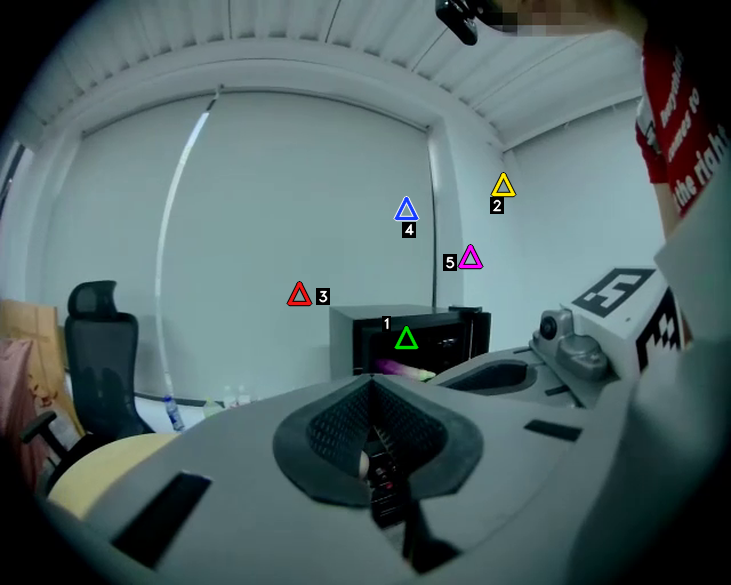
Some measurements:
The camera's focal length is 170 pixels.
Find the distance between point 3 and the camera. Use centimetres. 87.0 centimeters.
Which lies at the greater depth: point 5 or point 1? Point 5.
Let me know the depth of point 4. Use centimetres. 112.6 centimeters.
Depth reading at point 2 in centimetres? 132.9 centimeters.
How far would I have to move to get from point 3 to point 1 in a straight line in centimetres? 57.6 centimeters.
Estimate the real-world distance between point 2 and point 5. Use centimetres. 112.6 centimeters.
